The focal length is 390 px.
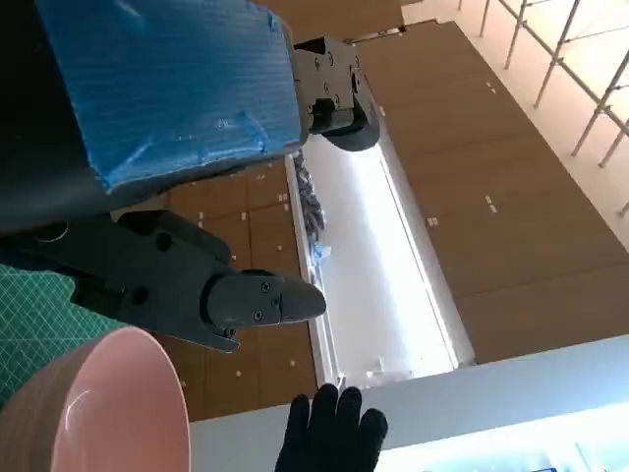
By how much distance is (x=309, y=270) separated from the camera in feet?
7.079

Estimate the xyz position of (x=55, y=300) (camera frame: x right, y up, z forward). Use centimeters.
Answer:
(-25.7, -6.2, 38.0)

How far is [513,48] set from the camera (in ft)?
10.933

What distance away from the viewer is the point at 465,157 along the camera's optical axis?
236.7 cm

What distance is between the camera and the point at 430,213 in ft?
7.167

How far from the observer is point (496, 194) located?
2166mm

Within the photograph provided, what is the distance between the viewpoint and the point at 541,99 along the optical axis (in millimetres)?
3005

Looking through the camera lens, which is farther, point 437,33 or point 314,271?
point 437,33

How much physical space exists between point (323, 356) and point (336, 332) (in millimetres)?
280

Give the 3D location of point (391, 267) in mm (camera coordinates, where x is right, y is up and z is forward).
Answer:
(470, -176, 2315)

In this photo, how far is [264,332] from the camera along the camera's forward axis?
1.937m

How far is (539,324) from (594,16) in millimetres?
2750

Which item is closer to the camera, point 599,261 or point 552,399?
point 552,399

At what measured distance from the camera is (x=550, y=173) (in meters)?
2.172

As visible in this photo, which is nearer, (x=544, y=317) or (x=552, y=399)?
(x=552, y=399)

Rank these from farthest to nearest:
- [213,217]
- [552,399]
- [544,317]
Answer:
[213,217] → [544,317] → [552,399]

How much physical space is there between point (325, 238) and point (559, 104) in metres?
2.123

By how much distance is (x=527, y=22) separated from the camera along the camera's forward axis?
3.369 m

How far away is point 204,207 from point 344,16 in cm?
234.4

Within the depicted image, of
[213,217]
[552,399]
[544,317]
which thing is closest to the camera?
[552,399]

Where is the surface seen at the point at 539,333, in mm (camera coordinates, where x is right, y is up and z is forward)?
(997, -421, 1688)

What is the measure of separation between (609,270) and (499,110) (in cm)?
126.5

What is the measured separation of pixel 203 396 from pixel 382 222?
4.815 feet
